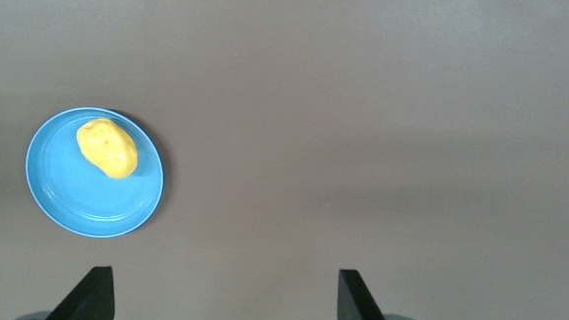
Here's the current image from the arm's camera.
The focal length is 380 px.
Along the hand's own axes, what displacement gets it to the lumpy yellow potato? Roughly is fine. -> The fingertips need to go 18 cm left, 1 cm up and 35 cm forward.
